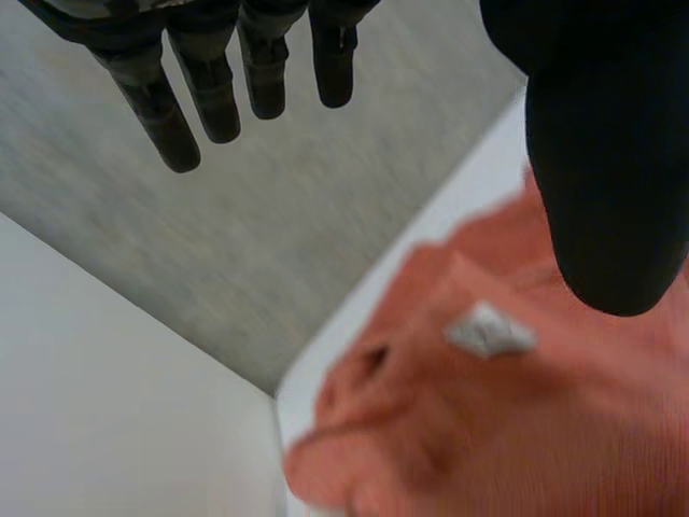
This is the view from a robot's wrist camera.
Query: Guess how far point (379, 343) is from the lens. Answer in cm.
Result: 33.1 centimetres
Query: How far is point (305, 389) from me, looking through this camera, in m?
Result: 0.493 metres
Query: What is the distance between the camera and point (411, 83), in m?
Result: 0.545 metres
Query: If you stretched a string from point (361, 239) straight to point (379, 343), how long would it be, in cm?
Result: 25.7 centimetres
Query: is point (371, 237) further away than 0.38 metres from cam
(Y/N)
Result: Y
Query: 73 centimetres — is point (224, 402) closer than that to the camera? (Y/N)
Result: Y
